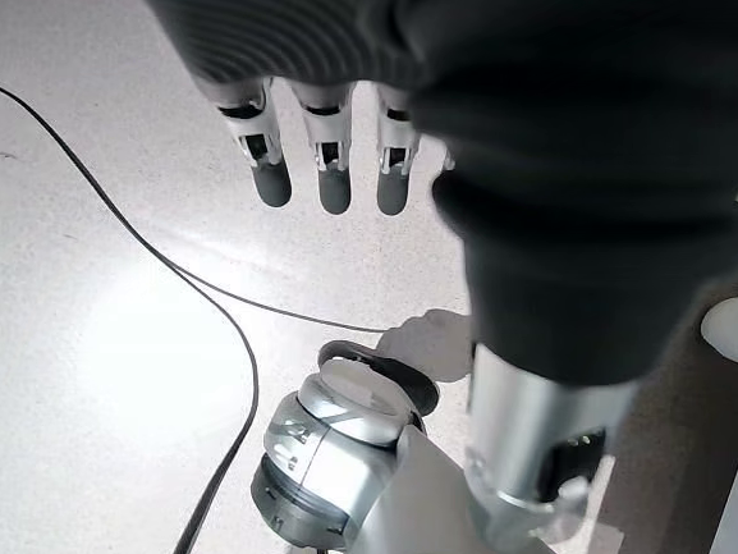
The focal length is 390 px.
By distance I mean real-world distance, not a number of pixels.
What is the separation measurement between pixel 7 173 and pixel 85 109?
6.13 inches

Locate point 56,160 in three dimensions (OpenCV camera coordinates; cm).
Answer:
(-48.6, -17.9, 62.2)

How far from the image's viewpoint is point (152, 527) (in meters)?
0.568

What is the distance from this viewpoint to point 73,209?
2.022 ft

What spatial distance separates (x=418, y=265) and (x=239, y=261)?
296mm

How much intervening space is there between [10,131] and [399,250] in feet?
2.088

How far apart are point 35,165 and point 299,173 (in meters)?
0.407

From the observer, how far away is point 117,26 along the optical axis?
0.647 m

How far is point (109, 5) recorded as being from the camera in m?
0.647

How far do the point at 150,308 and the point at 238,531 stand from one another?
37.5cm

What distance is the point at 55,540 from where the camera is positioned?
56.2cm

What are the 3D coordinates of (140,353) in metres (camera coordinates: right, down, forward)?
(-0.358, 0.119, 0.598)

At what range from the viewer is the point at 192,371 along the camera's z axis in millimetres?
599

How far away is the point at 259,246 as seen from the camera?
63.7cm

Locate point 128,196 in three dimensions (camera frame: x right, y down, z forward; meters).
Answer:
(-0.379, -0.126, 0.627)

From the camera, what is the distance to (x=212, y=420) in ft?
1.944

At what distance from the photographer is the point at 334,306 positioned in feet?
2.103

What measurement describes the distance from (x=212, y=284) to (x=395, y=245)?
30.7 cm
